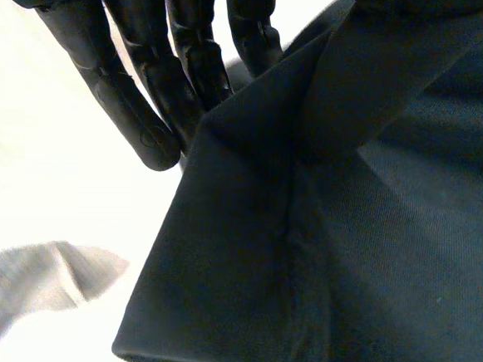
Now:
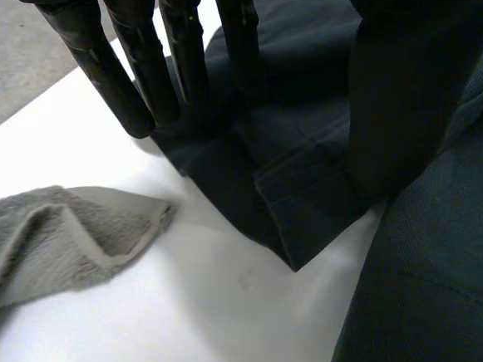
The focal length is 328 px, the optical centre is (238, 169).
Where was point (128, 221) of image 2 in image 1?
[99, 268]
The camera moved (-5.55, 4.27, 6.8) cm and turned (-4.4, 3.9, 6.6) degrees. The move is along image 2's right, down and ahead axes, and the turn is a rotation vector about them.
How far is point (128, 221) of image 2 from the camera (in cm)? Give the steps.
In image 1: (99, 268)
Lens distortion: small
Without the rotation = (99, 268) rotated by (4.4, -3.9, -6.6) degrees = (86, 260)
Parallax in x = 86 − 128 = -42 px
Pixels from centre = 86 − 238 = -152 px
Depth = (focal length × move right − pixels from centre × move ahead) / parallax = (328 × (-5.55) − (-152) × 6.8) / (-42) = (-1820.4 − (-1033.6)) / (-42) = -786.8 / (-42) = 18.7 cm
